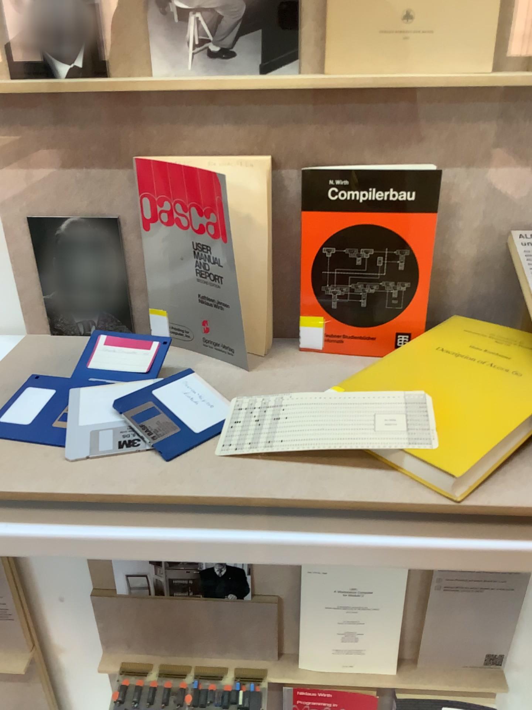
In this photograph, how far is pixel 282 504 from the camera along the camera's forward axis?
47 cm

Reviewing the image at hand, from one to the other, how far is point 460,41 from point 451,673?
0.99m

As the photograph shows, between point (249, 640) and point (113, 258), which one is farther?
point (249, 640)

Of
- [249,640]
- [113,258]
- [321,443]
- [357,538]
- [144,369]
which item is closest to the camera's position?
[357,538]

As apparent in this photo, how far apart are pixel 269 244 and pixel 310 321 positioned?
0.10 m

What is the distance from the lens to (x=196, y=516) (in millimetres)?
488

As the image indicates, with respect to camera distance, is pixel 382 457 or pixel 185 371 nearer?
pixel 382 457

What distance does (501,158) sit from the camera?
2.02ft

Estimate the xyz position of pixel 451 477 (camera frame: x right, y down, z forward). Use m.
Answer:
(0.15, 0.10, 0.46)

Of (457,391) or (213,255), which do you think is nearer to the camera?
(457,391)

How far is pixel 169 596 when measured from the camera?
1.00 meters

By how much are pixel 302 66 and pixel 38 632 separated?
3.47ft

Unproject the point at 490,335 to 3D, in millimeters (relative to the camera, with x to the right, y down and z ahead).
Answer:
(241, -12, 630)

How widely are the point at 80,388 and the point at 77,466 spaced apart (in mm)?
107

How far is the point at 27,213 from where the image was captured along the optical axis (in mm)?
678

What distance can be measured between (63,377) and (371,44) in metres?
0.46

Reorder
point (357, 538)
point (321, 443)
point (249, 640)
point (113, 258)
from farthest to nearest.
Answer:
point (249, 640), point (113, 258), point (321, 443), point (357, 538)

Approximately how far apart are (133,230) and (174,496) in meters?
0.33

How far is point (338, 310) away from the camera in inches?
26.3

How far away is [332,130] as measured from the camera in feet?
2.02

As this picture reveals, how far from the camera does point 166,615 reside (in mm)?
1020

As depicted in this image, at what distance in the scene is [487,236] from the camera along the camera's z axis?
65 cm

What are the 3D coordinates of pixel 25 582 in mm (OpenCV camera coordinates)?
(-424, 415, 1041)
